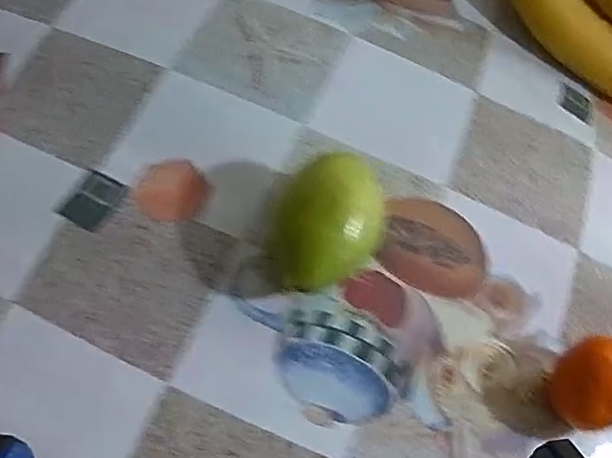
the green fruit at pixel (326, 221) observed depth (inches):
7.7
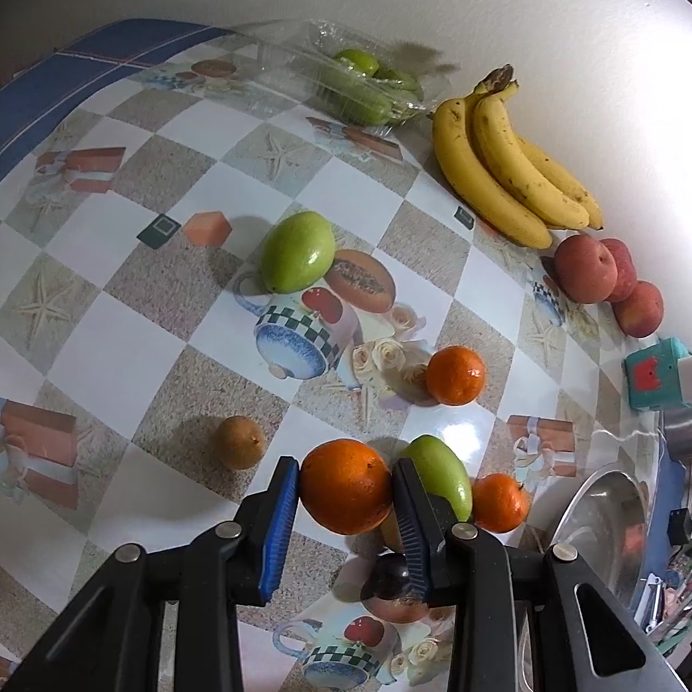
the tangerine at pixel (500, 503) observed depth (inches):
7.0
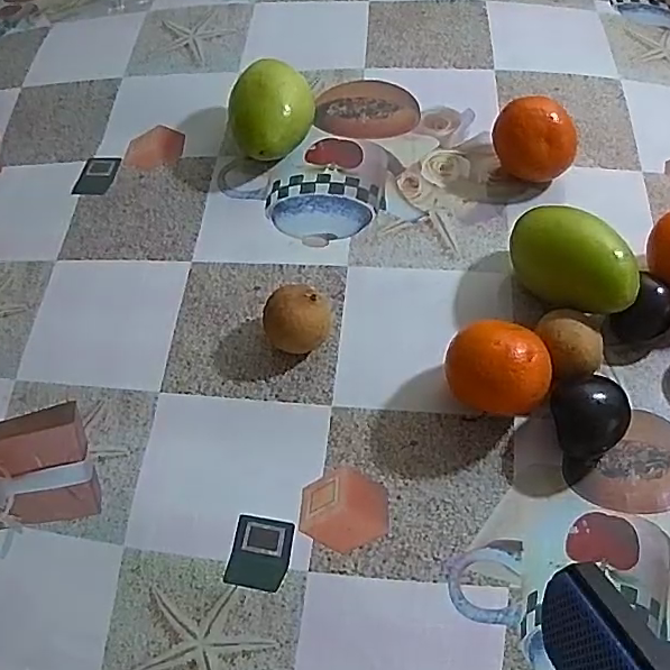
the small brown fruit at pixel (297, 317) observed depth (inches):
9.7
